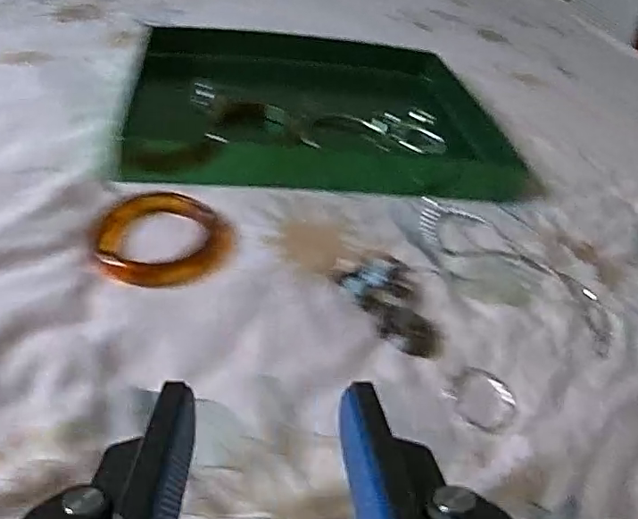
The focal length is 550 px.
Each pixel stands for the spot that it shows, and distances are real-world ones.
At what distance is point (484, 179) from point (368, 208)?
3.79 inches

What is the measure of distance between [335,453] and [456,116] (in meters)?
0.366

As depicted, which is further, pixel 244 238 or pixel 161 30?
pixel 161 30

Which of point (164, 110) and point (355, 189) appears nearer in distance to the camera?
point (355, 189)

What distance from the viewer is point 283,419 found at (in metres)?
0.245

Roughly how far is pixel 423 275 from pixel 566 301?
0.101 m

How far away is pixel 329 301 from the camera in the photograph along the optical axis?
11.76 inches

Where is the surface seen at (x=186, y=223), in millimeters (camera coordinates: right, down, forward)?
(-80, -22, 326)

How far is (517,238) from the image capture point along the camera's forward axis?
377mm

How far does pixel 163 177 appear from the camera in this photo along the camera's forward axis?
1.139 feet

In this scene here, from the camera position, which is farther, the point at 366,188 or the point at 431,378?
the point at 366,188

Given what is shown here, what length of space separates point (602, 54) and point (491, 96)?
1.536 feet

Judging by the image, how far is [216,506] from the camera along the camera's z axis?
210mm

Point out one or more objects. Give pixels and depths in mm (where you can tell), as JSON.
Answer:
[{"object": "small silver ring", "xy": [486, 398]}, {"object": "silver chain necklace", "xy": [526, 258]}, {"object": "dark bead bracelet", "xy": [388, 303]}, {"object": "amber bangle", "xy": [162, 240]}, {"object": "green tray", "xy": [324, 178], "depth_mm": 369}]

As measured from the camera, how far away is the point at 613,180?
1.546 feet

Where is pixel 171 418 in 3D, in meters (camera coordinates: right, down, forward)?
(-0.028, 0.031, 0.100)

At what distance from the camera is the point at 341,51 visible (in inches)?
20.82

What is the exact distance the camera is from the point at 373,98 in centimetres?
49.8
